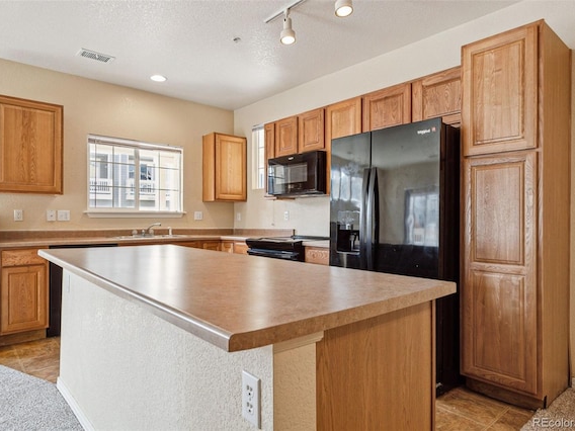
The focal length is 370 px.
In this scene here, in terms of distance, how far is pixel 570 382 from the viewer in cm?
250

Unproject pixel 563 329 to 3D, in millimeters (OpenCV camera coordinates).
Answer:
(1763, 729, 2448)

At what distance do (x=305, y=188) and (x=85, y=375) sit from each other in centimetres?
256

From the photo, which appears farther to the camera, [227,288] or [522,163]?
[522,163]

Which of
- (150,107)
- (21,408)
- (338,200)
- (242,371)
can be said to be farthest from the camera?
(150,107)

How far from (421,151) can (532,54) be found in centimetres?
79

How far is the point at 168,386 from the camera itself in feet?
3.95

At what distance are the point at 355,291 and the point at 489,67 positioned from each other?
6.76ft

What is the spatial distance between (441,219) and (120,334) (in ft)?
6.40

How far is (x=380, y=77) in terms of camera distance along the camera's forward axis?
3.60 metres

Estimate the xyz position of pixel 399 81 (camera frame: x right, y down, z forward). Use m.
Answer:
(1.03, -1.23, 3.46)

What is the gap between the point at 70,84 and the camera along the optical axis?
3.90 meters

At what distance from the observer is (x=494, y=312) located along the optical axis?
235 centimetres

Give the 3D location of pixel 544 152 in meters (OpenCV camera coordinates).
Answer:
(1.48, -0.36, 2.20)

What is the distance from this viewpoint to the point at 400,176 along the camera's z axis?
2600 millimetres

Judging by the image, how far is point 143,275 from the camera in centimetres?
127

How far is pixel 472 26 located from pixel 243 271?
9.18 feet

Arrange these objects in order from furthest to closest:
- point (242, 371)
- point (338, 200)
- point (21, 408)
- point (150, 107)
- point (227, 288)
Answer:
point (150, 107) → point (338, 200) → point (21, 408) → point (227, 288) → point (242, 371)

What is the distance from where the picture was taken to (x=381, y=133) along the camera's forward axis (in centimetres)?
275

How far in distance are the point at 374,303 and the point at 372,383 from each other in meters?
0.27

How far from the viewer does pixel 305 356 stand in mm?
817

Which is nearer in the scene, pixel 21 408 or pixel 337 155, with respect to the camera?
pixel 21 408

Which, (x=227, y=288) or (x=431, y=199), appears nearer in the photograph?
(x=227, y=288)
